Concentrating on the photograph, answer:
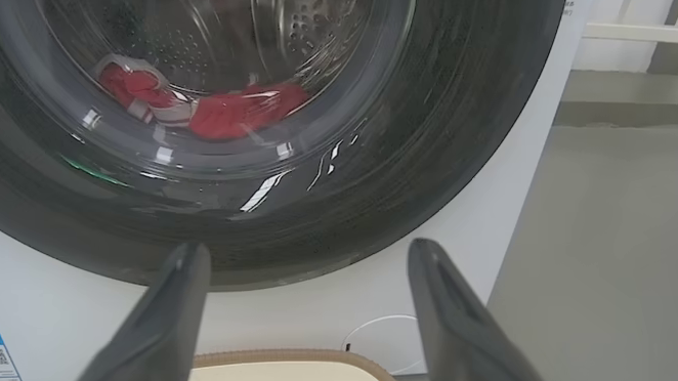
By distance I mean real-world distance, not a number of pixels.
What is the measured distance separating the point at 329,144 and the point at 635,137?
1082 mm

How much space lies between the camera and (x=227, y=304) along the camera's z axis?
0.508 metres

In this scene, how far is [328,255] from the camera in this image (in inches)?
16.68

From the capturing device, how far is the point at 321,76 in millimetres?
426

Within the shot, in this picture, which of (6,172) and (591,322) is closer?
(6,172)

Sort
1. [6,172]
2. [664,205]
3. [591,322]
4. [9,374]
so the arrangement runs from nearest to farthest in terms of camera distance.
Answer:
1. [6,172]
2. [9,374]
3. [591,322]
4. [664,205]

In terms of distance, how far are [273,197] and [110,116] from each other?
0.159 meters

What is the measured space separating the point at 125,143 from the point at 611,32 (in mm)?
1406

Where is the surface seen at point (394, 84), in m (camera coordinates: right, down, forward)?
(0.041, -0.079, 0.379)

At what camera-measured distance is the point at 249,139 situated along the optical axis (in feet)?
1.503

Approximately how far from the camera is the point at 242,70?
1.463ft

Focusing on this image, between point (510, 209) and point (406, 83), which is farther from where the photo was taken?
point (510, 209)

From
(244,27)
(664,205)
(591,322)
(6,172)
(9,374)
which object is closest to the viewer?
(6,172)

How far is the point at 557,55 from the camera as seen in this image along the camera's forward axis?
402 millimetres

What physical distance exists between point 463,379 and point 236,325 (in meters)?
0.482

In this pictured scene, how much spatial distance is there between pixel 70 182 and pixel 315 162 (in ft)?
0.627

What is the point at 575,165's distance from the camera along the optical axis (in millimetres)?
1100

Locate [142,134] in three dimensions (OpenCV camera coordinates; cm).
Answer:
(-17.3, -4.9, 43.0)

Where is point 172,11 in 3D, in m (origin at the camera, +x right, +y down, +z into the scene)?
(-0.140, -0.150, 0.408)

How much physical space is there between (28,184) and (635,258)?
2.893 feet

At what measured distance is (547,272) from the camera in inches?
32.14

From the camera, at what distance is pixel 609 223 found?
932mm

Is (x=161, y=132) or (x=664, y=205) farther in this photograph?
(x=664, y=205)
